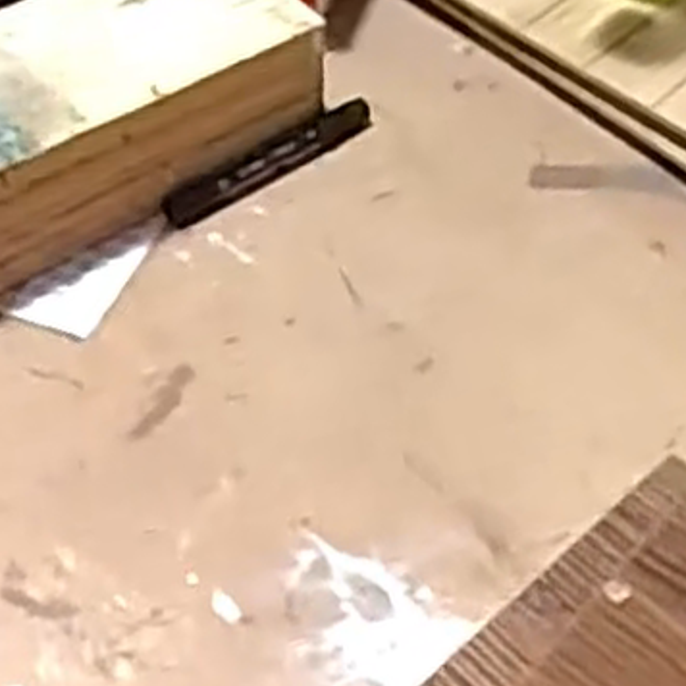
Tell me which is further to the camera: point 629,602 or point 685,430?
point 685,430

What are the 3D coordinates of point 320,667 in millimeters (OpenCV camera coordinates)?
(-9, 124, 565)

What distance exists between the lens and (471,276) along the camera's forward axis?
27.76 inches

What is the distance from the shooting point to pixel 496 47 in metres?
0.790

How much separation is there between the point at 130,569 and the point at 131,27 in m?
0.282

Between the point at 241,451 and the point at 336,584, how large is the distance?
7.6cm

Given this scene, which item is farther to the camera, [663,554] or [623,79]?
[623,79]

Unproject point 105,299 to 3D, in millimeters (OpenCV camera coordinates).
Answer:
(-115, -21, 685)

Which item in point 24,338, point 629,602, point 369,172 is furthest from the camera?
point 369,172

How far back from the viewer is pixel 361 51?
801mm

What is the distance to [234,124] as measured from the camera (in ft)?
2.355

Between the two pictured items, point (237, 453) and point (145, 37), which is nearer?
point (237, 453)

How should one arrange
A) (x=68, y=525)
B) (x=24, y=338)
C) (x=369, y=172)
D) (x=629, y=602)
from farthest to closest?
(x=369, y=172), (x=24, y=338), (x=68, y=525), (x=629, y=602)

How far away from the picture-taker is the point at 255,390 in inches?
25.81

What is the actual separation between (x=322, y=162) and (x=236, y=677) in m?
0.295

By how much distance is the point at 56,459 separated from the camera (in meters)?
0.618

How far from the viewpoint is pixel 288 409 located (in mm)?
647

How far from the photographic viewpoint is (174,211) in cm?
72.4

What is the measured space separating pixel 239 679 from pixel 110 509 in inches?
3.66

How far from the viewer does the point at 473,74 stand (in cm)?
78.9

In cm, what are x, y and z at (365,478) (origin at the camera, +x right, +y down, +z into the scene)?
(0.9, 5.8, 62.2)

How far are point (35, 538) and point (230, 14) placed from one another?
29.1 centimetres

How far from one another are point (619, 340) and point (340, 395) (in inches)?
5.30
